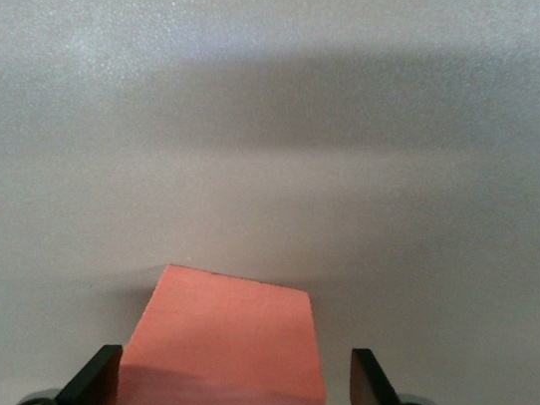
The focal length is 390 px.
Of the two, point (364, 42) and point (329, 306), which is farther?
point (329, 306)

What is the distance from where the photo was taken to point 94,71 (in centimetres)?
13.6

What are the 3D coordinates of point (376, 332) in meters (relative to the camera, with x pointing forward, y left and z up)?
(0.175, -0.049, -0.060)

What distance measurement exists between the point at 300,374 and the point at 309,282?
53mm

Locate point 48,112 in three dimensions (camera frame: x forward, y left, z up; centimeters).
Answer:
(14.0, 8.1, 3.3)

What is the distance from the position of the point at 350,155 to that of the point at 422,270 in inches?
2.41

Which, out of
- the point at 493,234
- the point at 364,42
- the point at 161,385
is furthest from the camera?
the point at 493,234

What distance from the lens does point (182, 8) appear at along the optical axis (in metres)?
0.130

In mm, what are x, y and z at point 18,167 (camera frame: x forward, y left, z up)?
(147, 97, 14)

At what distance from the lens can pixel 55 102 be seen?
13.9 cm

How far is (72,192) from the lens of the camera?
15.1cm

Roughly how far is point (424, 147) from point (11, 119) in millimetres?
154

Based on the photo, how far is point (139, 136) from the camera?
0.144 metres

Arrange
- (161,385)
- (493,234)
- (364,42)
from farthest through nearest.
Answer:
(493,234), (364,42), (161,385)

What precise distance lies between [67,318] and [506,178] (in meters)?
0.196

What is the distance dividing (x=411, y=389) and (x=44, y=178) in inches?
7.57

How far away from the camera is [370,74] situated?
138 mm

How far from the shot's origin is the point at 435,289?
0.168m

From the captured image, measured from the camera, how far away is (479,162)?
0.150m

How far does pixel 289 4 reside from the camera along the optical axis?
0.429 feet

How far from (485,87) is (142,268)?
0.150 m

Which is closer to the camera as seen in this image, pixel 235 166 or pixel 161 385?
pixel 161 385

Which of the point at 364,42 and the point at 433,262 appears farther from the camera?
the point at 433,262
